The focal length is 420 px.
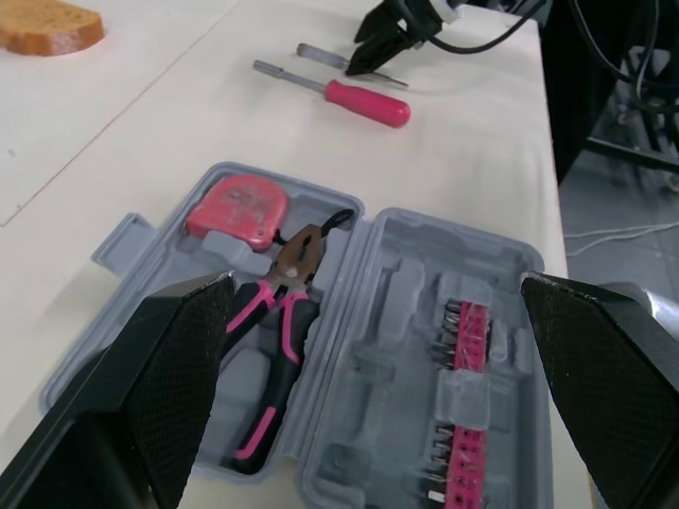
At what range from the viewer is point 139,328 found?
6.6cm

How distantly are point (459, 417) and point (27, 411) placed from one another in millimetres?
221

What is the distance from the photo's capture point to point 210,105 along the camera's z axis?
402mm

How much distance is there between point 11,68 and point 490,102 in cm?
49.5

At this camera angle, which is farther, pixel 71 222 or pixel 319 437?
pixel 71 222

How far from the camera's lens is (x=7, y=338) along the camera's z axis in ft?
0.761

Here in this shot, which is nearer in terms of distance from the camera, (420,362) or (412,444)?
(412,444)

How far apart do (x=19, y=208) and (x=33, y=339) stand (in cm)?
11.9

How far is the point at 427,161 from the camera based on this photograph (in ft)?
1.228

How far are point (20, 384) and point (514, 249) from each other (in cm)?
31.0

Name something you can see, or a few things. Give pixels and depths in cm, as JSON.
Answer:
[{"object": "tool case", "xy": [404, 317], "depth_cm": 25.3}]

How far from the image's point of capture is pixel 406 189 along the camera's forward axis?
1.133 ft

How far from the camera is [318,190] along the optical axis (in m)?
0.308

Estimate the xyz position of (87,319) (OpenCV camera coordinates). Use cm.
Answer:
(-15.0, 3.9, 24.3)

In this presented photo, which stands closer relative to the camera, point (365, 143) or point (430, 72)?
point (365, 143)

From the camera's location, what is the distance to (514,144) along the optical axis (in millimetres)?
409

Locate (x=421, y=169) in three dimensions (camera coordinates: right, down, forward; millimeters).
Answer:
(70, -74, 366)

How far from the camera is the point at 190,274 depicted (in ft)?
0.845
